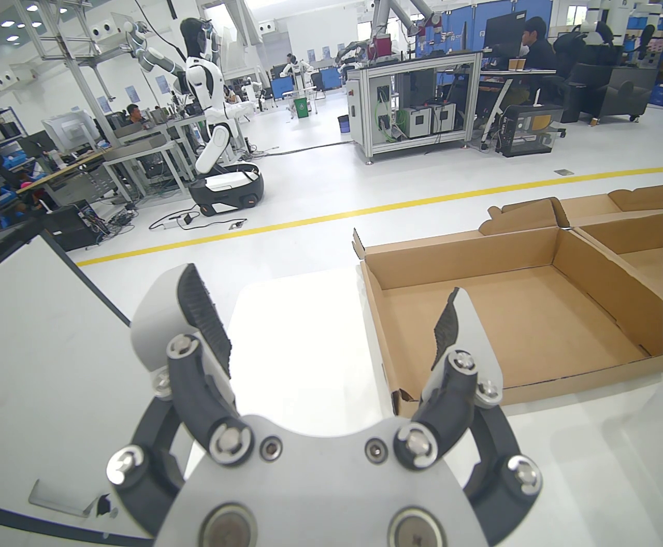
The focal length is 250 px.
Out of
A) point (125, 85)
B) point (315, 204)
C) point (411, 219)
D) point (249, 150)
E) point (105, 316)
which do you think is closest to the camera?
point (105, 316)

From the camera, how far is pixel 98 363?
439mm

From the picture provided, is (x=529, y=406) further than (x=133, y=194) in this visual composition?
No

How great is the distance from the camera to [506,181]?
79.99 inches

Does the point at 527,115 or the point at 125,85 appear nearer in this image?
the point at 527,115

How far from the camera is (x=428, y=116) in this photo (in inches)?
101.24

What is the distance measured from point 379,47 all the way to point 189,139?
2.505 meters

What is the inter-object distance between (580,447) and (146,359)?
362 mm

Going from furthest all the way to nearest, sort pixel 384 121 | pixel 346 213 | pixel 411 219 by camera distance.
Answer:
pixel 384 121
pixel 346 213
pixel 411 219

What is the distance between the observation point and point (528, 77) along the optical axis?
2270 mm

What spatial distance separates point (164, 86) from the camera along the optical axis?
4.674 metres

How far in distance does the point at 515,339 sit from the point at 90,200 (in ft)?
13.908

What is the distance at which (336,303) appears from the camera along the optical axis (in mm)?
422

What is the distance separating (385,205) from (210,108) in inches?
65.23

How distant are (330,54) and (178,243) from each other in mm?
6053

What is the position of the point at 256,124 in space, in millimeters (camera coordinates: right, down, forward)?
(-1572, -3583, 5701)

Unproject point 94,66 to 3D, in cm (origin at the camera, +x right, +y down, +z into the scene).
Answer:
(-312.2, -286.9, 298.5)

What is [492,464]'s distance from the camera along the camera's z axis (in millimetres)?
66

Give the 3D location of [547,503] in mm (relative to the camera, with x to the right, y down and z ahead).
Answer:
(194, 196, 187)

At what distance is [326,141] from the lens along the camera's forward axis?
389.9 cm

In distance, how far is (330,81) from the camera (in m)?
5.854

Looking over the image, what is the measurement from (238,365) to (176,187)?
386.4 centimetres
